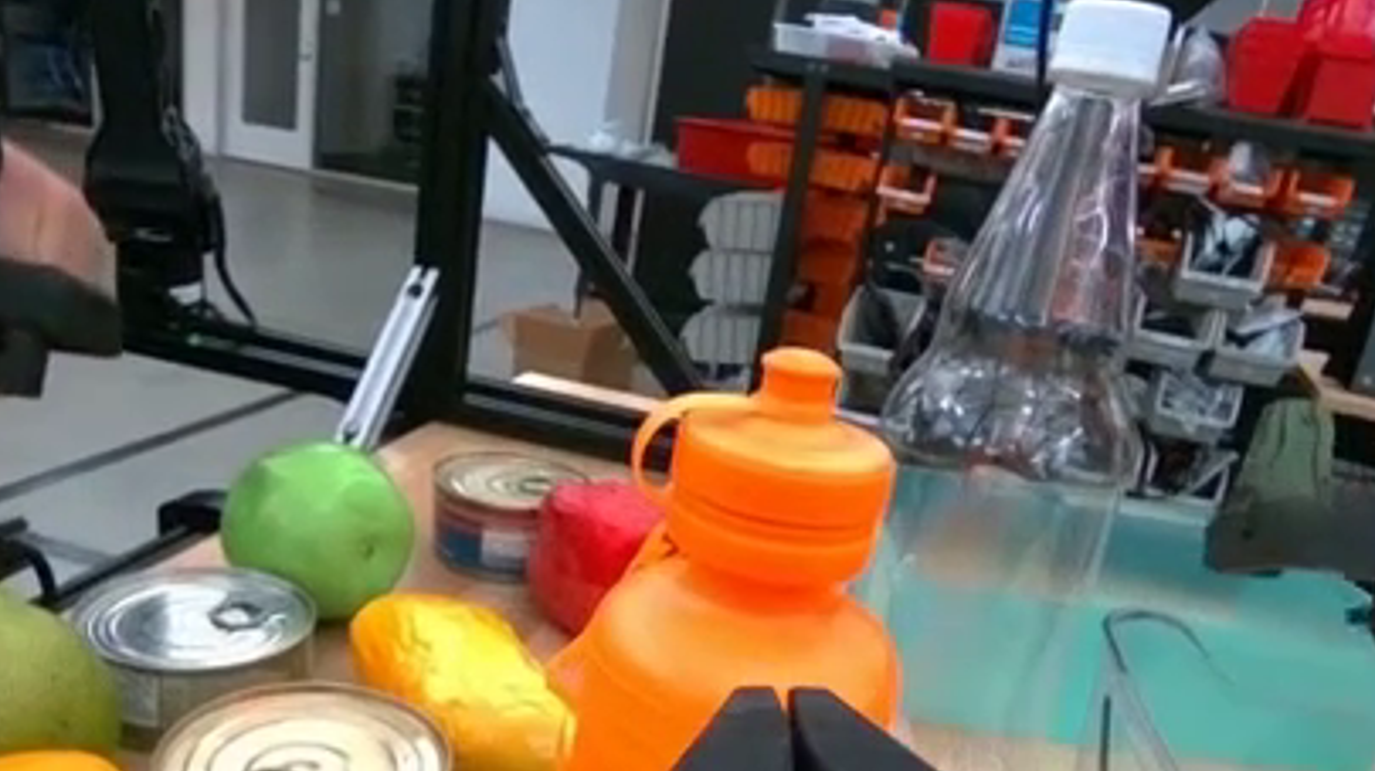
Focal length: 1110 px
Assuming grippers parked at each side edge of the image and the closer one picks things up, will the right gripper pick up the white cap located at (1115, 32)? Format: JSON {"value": "yes"}
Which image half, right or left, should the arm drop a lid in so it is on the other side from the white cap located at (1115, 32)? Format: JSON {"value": "left"}
